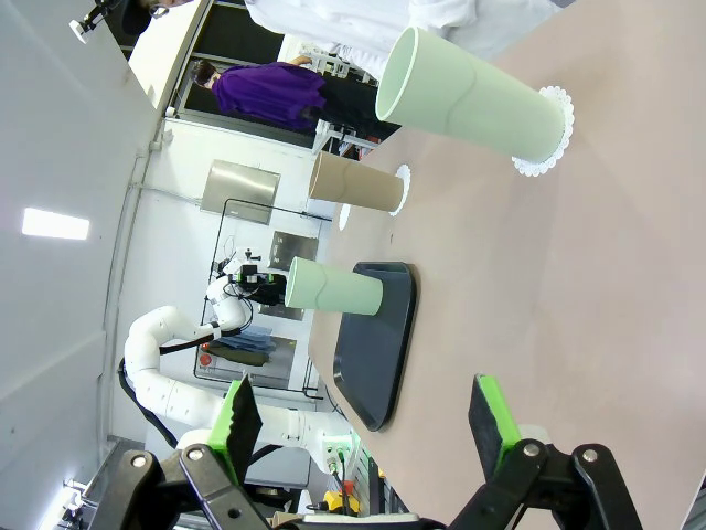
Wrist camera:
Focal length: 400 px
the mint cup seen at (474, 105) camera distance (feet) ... 1
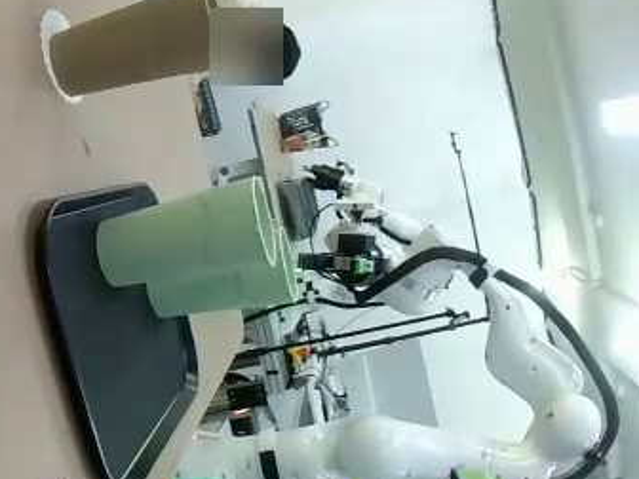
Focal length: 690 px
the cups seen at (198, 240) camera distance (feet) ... 2
